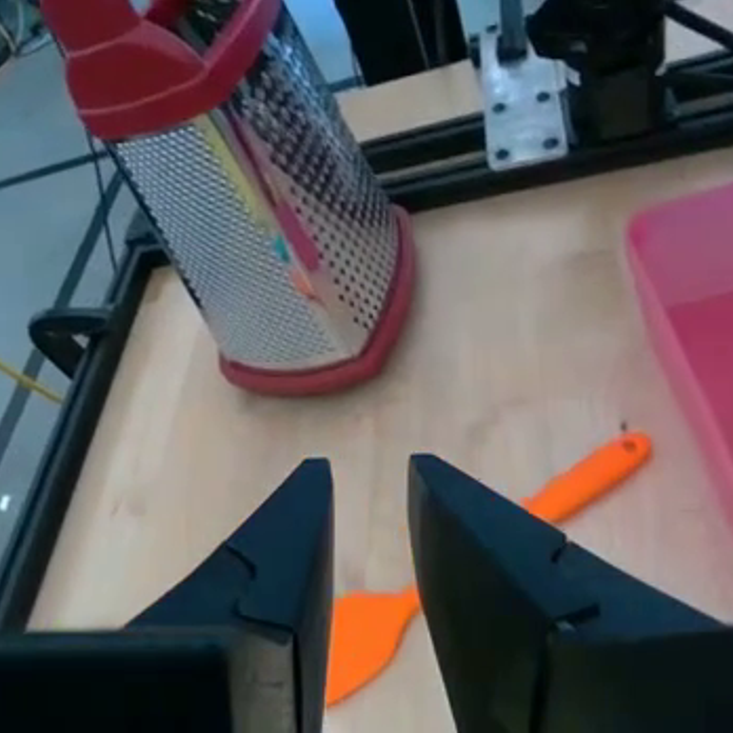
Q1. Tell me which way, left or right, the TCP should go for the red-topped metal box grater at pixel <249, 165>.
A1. Left

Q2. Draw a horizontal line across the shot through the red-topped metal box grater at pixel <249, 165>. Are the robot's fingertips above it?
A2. No

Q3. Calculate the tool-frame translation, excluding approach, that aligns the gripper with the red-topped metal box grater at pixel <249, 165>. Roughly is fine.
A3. Left 3 cm, up 3 cm

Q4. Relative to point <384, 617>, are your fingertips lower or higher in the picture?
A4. Higher

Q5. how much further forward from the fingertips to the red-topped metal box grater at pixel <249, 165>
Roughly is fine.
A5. 23 cm

